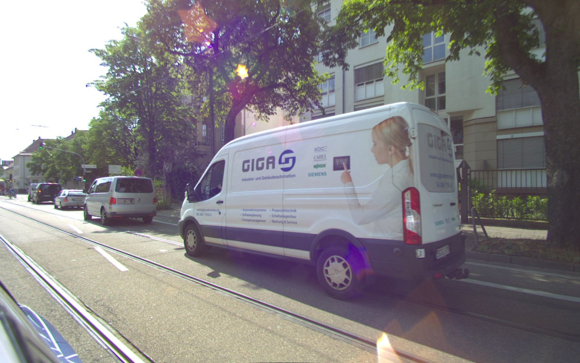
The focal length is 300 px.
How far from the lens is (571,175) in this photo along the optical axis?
6.20 m

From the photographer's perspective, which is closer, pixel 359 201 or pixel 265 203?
pixel 359 201

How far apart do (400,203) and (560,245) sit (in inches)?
214

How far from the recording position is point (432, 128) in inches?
130

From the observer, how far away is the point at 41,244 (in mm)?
7998

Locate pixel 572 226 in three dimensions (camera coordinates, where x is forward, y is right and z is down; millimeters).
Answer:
(6245, 5953, 920)

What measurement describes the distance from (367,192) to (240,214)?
247 cm

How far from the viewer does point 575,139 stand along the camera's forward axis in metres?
6.18

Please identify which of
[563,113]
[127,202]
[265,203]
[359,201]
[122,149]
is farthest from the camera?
[122,149]

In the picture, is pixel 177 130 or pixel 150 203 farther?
pixel 177 130

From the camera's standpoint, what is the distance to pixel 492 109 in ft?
51.6

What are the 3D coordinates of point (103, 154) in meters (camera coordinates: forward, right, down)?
(43.59, -26.33, -3.72)

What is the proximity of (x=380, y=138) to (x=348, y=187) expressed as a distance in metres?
0.73

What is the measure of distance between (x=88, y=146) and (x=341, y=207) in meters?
49.0

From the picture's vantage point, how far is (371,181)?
12.0 feet

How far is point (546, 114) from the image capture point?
21.4 feet

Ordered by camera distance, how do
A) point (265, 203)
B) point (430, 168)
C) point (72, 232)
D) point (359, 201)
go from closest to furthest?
point (430, 168)
point (359, 201)
point (265, 203)
point (72, 232)

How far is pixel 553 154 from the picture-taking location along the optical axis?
21.2ft

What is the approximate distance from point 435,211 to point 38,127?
4496 cm

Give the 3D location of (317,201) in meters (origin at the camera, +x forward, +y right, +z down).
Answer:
(4.16, 0.44, 0.28)

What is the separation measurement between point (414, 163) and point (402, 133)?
0.37 meters

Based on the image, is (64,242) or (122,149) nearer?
(64,242)

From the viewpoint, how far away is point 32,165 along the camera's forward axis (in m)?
79.7
